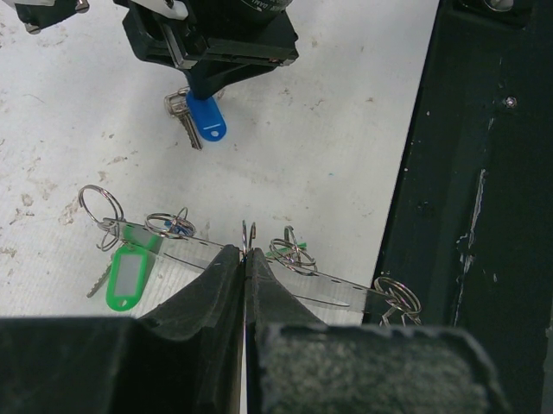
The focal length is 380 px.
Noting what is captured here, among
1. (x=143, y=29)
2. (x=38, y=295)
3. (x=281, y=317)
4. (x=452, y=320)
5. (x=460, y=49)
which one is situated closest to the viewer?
(x=281, y=317)

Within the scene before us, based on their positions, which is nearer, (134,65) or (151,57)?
(151,57)

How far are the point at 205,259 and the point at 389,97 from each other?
0.20m

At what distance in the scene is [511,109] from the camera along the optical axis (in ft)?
1.10

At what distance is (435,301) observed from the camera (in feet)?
0.92

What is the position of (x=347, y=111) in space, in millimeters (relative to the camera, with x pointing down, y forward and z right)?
(-79, 315, 59)

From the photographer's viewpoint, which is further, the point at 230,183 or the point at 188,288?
the point at 230,183

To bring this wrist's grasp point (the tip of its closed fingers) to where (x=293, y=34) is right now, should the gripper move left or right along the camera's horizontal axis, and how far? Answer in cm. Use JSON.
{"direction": "right", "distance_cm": 2.3}

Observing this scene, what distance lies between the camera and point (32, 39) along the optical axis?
29.6 centimetres

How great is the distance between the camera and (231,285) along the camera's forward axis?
10.2 centimetres

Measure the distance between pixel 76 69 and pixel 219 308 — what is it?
290 mm

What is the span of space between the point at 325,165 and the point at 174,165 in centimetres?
11.7

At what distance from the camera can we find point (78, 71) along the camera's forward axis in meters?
0.29

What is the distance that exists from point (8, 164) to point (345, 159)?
25.7 cm

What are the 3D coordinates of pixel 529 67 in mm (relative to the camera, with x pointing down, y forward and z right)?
(-126, 349, 229)

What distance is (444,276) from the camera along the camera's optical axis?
28.6 cm

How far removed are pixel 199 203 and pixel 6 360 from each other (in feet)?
0.82

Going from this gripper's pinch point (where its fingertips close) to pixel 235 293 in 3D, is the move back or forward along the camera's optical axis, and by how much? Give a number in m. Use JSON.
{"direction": "back", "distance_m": 0.034}

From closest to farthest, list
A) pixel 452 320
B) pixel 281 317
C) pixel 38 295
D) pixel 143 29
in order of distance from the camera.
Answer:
pixel 281 317, pixel 143 29, pixel 38 295, pixel 452 320

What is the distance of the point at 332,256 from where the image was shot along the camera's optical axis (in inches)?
11.04

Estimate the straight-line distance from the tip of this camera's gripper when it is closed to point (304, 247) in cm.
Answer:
13.3

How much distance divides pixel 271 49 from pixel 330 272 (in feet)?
0.52

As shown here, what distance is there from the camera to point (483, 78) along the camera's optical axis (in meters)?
0.34

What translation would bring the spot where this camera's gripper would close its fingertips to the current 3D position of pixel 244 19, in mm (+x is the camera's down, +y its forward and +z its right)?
(-114, 40, -4)

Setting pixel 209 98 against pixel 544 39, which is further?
pixel 544 39

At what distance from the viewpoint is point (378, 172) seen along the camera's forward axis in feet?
1.00

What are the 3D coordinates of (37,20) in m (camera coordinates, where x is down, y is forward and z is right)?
(-0.074, 0.142, -0.094)
